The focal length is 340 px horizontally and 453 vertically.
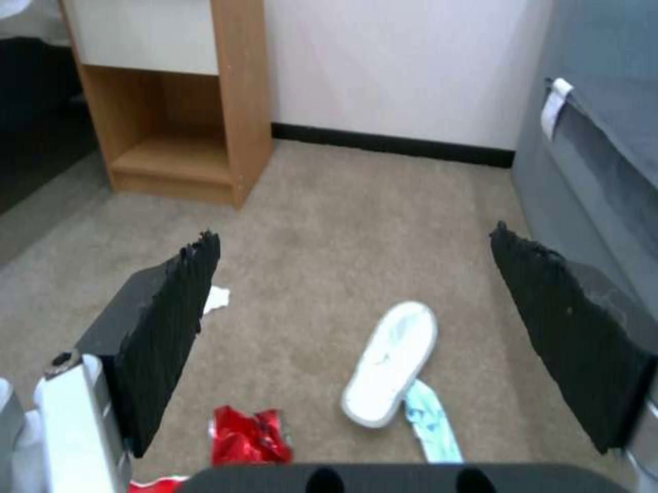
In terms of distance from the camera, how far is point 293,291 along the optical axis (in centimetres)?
74.2

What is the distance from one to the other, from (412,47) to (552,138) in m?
0.466

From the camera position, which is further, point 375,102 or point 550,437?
point 375,102

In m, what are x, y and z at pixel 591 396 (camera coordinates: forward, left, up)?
(0.082, -0.065, -0.027)

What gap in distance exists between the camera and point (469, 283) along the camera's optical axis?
77.0cm

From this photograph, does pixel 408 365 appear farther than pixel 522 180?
No

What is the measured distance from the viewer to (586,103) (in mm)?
639

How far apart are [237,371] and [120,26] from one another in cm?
67.0

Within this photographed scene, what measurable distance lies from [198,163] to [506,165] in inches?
39.82

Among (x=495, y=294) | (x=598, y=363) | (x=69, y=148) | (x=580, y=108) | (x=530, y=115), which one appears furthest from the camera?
(x=69, y=148)

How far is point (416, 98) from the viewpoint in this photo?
1.104 meters

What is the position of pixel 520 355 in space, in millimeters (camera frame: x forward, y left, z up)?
(640, -369, -155)

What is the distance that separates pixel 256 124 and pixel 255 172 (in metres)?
0.109

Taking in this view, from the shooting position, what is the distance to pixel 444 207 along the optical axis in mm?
985

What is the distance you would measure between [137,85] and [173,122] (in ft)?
0.506

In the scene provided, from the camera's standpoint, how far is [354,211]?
958 millimetres

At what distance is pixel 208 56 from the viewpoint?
2.544 ft

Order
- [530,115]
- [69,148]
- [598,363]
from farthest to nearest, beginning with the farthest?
[69,148] > [530,115] > [598,363]

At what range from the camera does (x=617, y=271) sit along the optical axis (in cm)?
52.2

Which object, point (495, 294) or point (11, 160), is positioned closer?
point (495, 294)

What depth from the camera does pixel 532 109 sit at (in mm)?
942

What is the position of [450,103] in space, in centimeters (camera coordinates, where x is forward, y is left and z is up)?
(109.0, -39.7, 36.0)

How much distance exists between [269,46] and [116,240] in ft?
2.164
